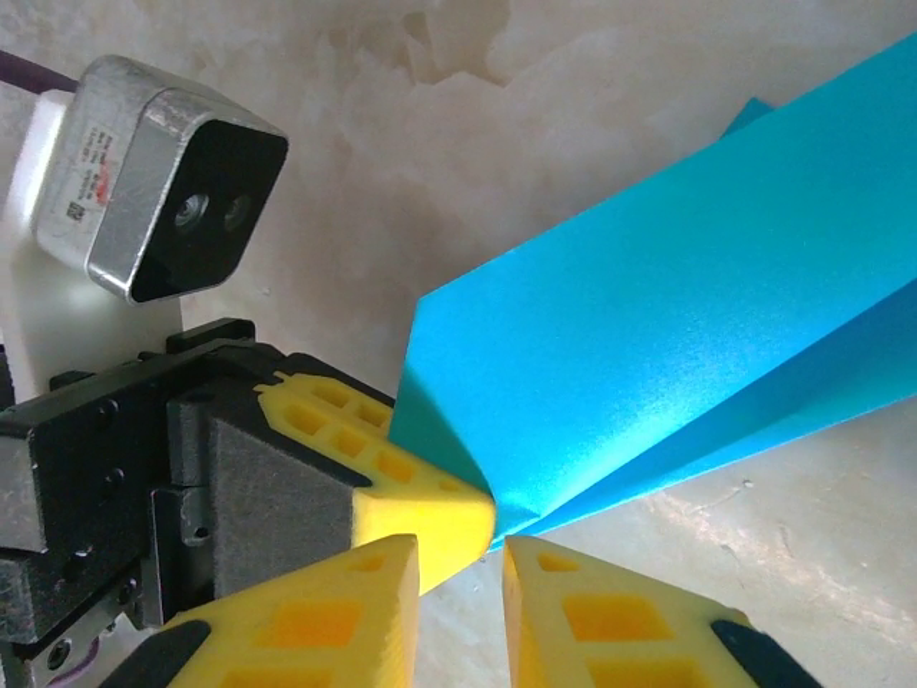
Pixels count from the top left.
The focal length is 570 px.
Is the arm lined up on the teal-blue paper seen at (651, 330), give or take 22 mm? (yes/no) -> no
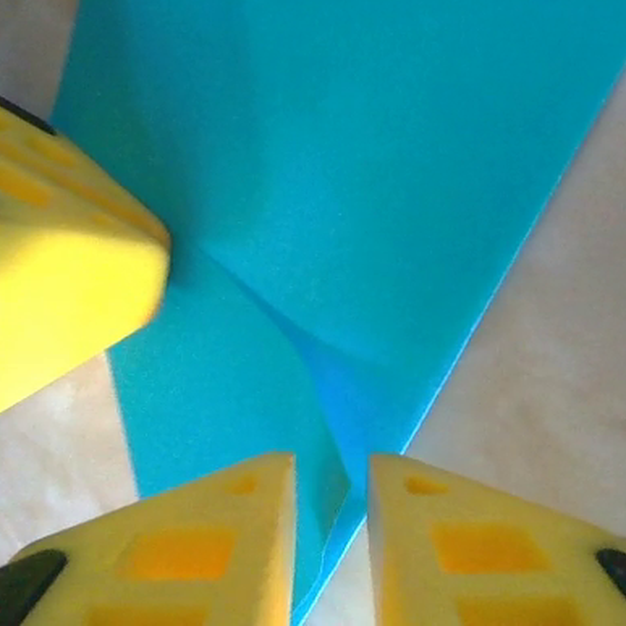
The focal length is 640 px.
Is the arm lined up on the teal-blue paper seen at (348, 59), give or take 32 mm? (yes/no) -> no
